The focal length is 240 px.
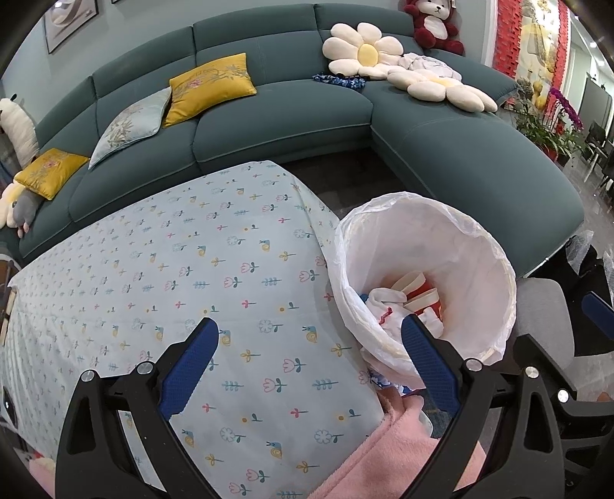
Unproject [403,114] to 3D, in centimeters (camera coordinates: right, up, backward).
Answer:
(32.2, 45.6, -66.1)

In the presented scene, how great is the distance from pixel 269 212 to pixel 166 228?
18.8 centimetres

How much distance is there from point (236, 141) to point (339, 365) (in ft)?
2.490

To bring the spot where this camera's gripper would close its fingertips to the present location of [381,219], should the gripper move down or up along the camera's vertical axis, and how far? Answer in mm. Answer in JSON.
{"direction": "up", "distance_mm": 76}

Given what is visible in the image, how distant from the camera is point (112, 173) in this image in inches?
25.91

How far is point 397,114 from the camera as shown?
2.215 feet

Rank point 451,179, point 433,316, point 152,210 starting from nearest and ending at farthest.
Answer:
point 433,316, point 152,210, point 451,179

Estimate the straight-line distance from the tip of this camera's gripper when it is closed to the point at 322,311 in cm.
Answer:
12.9

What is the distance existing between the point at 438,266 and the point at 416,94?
2.292ft

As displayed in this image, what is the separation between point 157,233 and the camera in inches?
13.85

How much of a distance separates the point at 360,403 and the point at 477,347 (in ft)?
0.532

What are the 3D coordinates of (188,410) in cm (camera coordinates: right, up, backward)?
(-13.1, -17.6, -19.0)

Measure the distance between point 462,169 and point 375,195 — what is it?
528 mm

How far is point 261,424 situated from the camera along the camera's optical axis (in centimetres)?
18.4

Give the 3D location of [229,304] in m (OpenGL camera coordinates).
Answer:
(-0.094, -0.066, -0.267)

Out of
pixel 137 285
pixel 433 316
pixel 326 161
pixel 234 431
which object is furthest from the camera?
pixel 326 161

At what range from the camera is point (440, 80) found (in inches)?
29.18

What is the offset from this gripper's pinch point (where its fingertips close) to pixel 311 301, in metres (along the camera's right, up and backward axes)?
(0.004, -0.024, -0.132)

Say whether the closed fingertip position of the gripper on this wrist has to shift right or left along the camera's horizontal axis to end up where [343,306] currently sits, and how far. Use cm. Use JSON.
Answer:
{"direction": "right", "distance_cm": 3.4}

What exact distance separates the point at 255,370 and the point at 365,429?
0.128m

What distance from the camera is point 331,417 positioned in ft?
0.608

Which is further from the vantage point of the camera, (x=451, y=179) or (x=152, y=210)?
(x=451, y=179)

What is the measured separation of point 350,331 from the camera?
23.7 cm

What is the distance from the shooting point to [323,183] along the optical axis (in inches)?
41.67

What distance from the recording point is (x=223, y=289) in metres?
0.280

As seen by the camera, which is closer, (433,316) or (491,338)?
(491,338)

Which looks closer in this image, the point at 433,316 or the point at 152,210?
the point at 433,316
